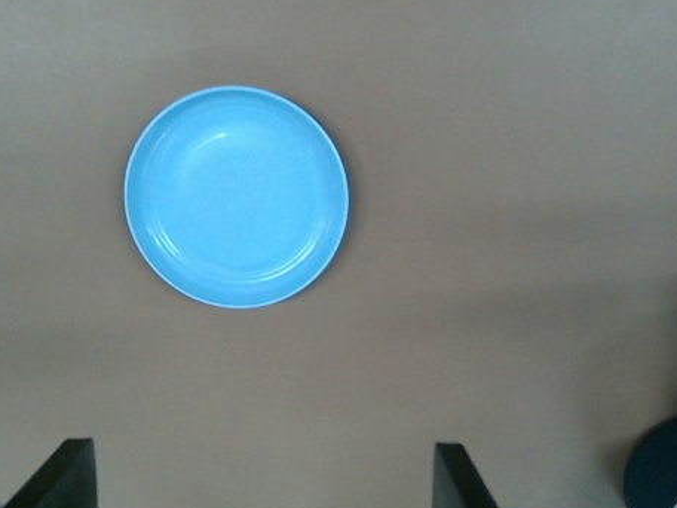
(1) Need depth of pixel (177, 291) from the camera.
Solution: Roughly 21.7 inches.
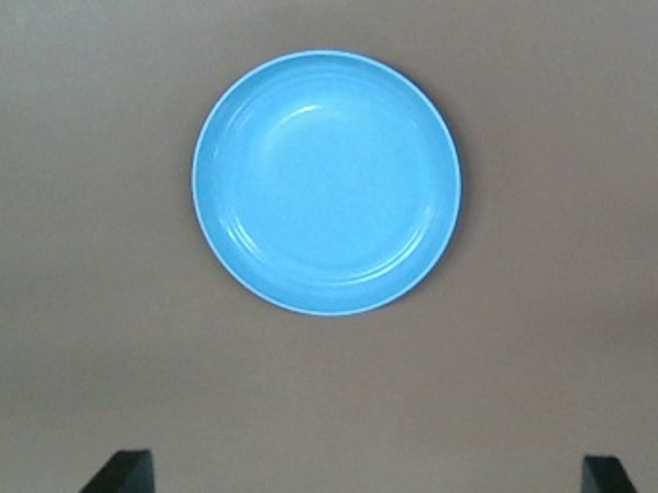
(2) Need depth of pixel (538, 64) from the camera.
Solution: Roughly 20.5 inches.
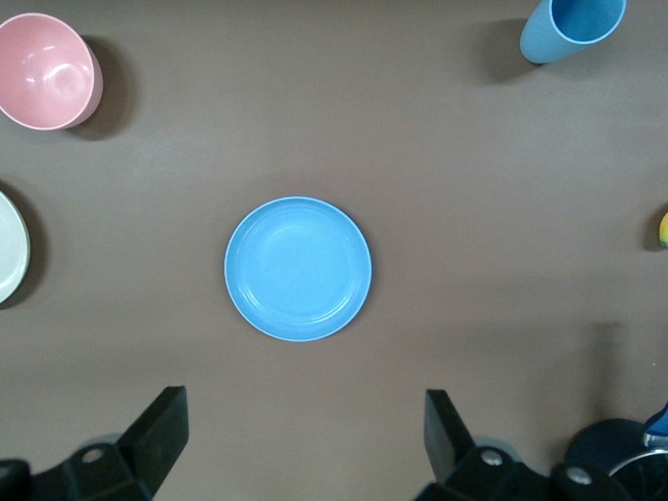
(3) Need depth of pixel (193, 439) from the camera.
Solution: Roughly 24.1 inches.
